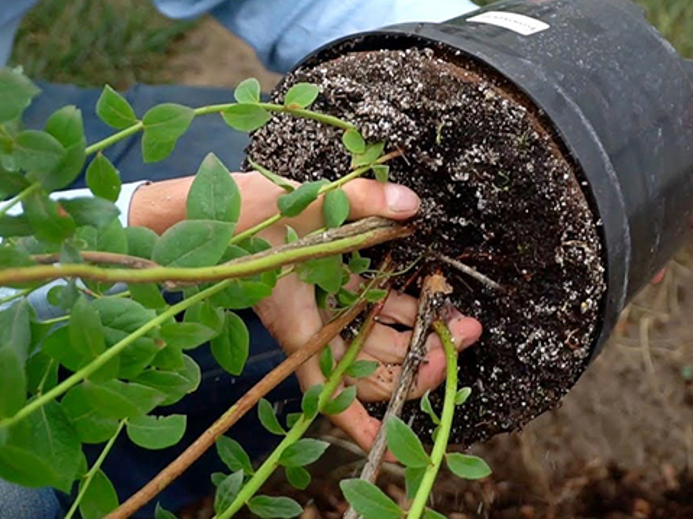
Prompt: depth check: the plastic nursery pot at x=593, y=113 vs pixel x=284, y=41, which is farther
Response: pixel x=284, y=41

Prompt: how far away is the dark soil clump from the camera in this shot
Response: 31.6 inches

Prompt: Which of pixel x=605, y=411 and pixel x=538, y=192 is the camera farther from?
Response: pixel x=605, y=411

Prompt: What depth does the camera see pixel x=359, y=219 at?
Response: 31.1 inches

